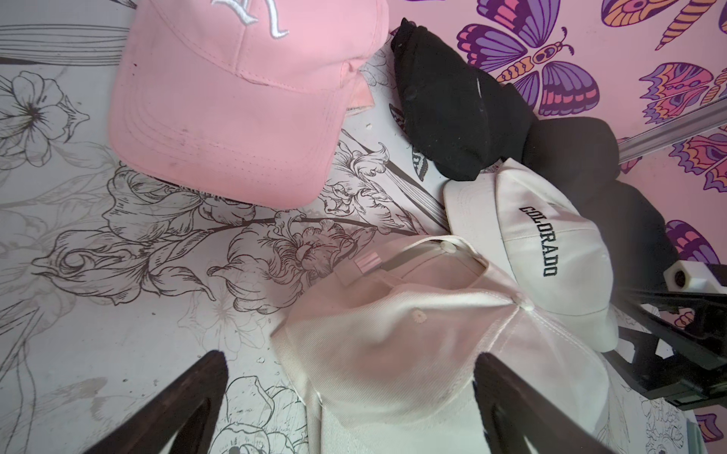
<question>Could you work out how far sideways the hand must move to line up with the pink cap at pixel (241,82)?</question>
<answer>Left: 7 cm.</answer>
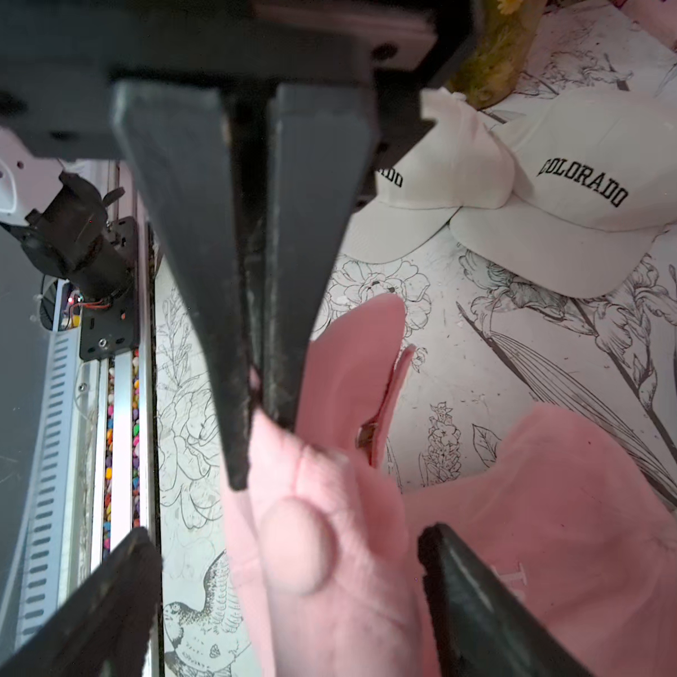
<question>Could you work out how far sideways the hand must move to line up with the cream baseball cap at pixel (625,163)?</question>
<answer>Right: 30 cm.</answer>
